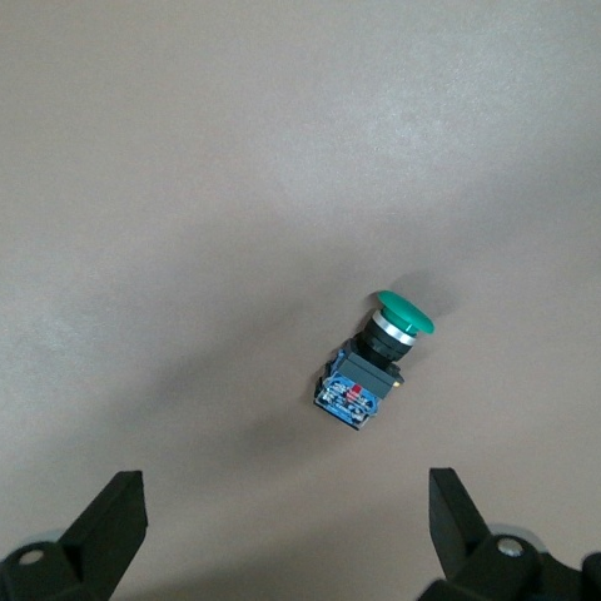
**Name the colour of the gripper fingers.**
Black

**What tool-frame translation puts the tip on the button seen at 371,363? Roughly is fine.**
Using the gripper's own axes, the move from the fingertips to the button seen at 371,363 is 4 cm to the right, 1 cm up and 12 cm forward.

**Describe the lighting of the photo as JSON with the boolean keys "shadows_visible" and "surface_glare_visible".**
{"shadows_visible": true, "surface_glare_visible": true}

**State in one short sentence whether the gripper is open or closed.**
The gripper is open.

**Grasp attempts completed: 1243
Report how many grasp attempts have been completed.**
1243 grasp attempts

